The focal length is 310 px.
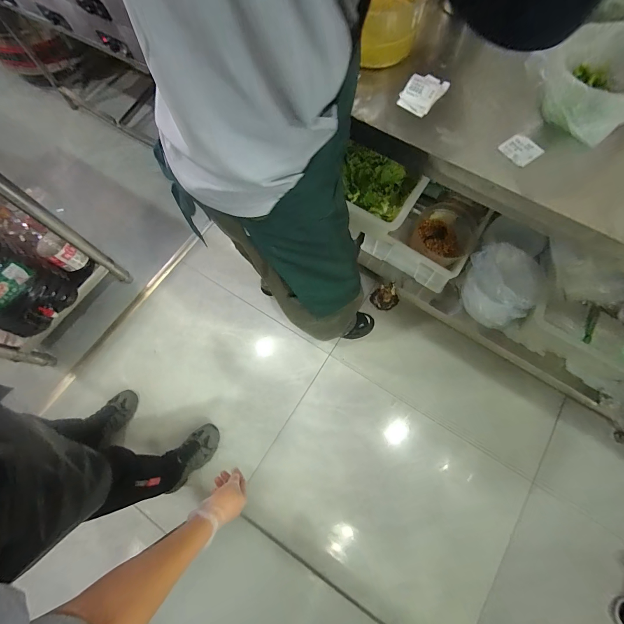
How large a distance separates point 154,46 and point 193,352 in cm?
108.1

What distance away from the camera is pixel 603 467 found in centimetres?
110.1

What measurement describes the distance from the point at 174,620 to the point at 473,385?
1074 millimetres

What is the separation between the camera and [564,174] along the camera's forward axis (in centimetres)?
65.4

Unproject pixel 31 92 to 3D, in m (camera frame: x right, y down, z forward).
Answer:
(-1.562, -1.223, 1.750)

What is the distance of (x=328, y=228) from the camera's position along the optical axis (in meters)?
0.518

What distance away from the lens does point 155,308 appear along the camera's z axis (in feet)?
4.365

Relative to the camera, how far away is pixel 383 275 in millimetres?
1157

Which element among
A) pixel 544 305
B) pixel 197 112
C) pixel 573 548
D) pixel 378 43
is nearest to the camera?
pixel 197 112

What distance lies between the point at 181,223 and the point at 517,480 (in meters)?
1.742

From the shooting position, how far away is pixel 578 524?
1.092 meters

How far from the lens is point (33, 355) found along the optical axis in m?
1.178

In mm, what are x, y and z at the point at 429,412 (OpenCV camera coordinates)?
(432, 368, 1155)

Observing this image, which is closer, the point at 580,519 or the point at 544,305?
the point at 544,305

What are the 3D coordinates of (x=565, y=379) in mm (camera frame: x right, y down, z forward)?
(857, 229, 1061)

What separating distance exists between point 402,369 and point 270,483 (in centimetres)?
62.2

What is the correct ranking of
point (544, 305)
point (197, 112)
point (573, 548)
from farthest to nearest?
point (573, 548), point (544, 305), point (197, 112)

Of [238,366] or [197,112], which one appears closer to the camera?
[197,112]

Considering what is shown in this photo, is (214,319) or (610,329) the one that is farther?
(214,319)

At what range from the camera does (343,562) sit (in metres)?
1.041

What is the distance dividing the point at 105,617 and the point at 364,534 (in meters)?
0.926

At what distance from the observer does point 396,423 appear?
115.1 centimetres

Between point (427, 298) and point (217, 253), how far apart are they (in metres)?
0.893
